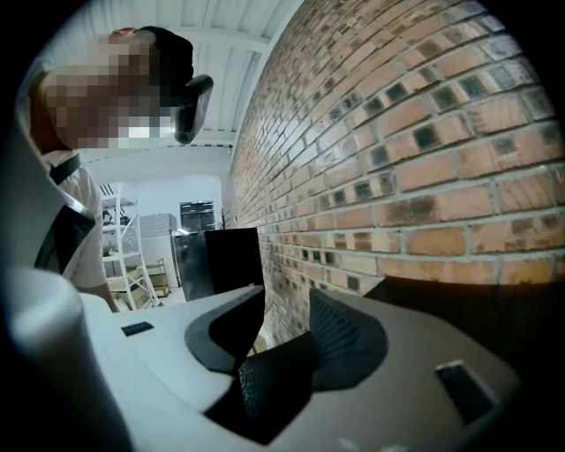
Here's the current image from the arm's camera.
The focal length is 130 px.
How far from pixel (366, 197) is pixel (362, 230), in cm?
8.2 cm
For pixel (282, 315) and pixel (380, 226), whose distance to the camera is larger?
pixel (282, 315)
What's the camera's distance to pixel (366, 197), in cm?
28.1 cm
Which one's further back, pixel (362, 230) or pixel (207, 195)?
pixel (207, 195)
Let me know the depth of pixel (297, 265). Report lengths in cm.
59.4 cm
